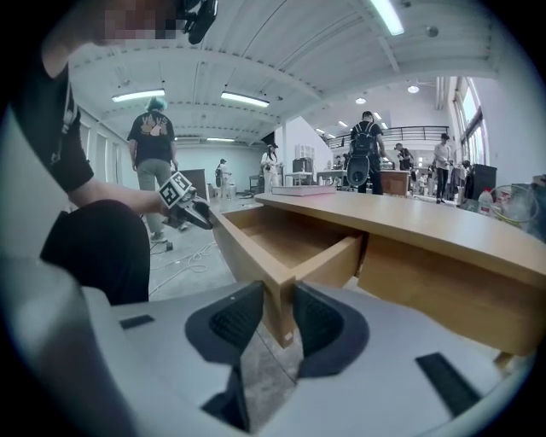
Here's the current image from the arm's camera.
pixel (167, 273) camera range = 25 inches
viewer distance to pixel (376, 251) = 6 inches
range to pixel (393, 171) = 62 inches
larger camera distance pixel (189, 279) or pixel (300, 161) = pixel (300, 161)
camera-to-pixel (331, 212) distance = 8 inches
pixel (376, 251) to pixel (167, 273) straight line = 41 inches
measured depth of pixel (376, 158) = 60 inches
